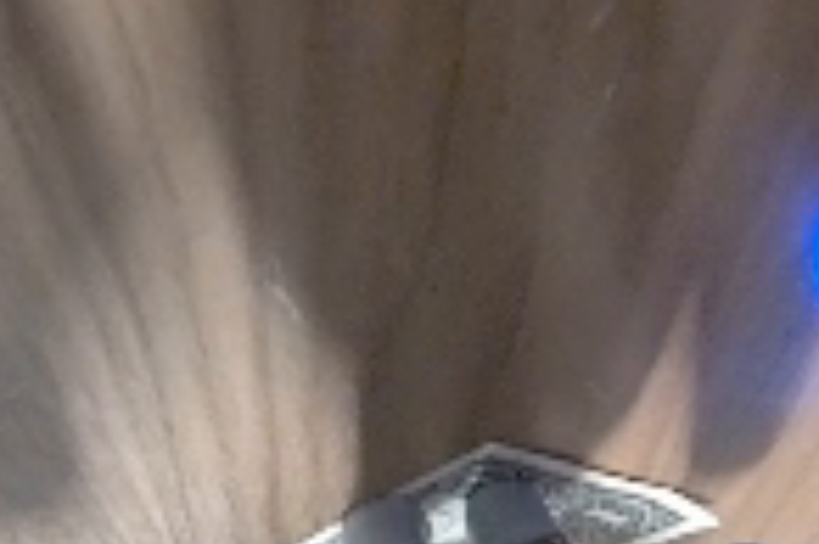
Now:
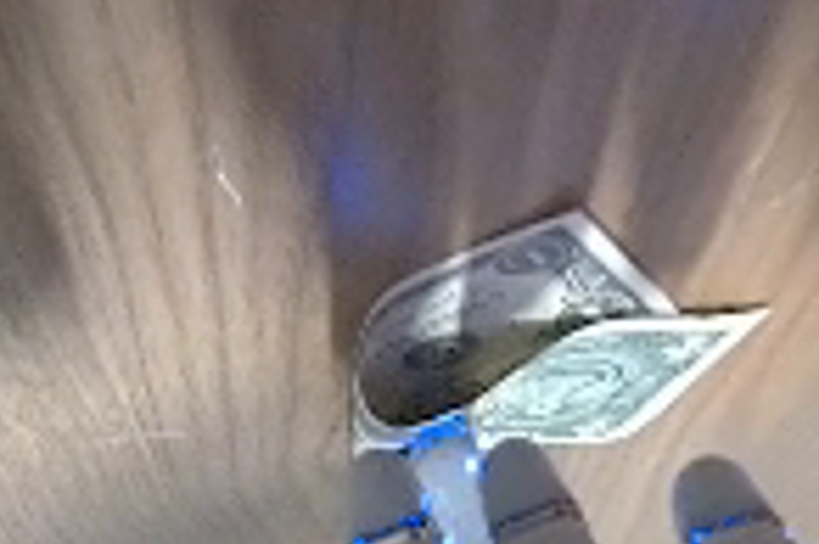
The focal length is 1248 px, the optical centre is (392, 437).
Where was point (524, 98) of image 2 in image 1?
[646, 211]
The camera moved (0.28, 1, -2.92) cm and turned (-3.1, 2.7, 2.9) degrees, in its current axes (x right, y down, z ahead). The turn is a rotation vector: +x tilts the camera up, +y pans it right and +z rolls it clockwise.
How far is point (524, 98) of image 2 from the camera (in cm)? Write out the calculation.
In image 1: (646, 211)
Lens distortion: small, but non-square pixels can throw off triangulation
Depth by eye: about 17.0 cm
